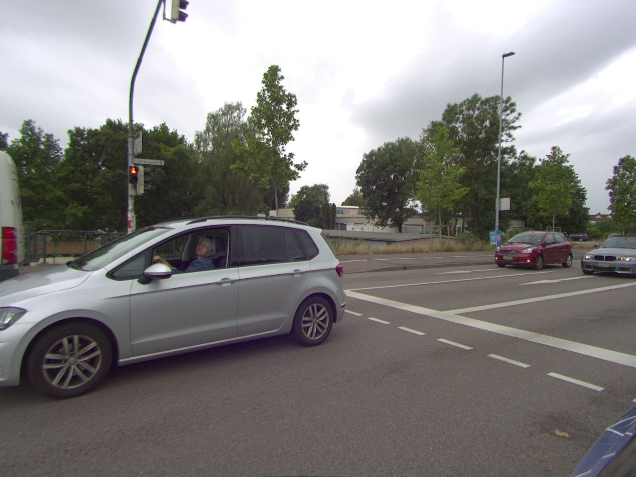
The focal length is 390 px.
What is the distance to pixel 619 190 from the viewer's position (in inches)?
1532

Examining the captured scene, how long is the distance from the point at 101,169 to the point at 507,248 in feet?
125

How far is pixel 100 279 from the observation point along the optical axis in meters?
3.57

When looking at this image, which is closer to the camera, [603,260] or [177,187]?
[603,260]

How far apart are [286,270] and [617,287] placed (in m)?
10.3

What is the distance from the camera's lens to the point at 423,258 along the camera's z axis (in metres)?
18.1

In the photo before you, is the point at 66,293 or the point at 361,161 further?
the point at 361,161

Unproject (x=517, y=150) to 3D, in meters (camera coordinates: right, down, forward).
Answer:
(22.76, -9.71, 46.06)

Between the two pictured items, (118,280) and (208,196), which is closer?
(118,280)

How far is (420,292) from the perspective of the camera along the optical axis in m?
9.40

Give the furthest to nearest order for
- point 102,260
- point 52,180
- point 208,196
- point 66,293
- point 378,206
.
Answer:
point 378,206, point 208,196, point 52,180, point 102,260, point 66,293

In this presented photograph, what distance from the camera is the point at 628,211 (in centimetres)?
3881

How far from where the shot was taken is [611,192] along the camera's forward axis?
39.6 metres

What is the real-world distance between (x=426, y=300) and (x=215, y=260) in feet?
17.3

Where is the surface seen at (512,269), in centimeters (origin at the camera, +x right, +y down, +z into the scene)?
(745, 114, 1551)

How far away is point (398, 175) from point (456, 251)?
30478 mm

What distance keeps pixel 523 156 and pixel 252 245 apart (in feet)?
170

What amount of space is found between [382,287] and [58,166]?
3471 centimetres

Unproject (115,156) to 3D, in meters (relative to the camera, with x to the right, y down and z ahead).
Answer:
(-19.14, -7.46, 36.29)

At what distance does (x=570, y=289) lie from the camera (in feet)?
33.5

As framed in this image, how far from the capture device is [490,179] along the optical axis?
44.3 meters

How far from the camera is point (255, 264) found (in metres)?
4.48

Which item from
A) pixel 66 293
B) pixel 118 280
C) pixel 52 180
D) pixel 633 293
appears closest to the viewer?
pixel 66 293
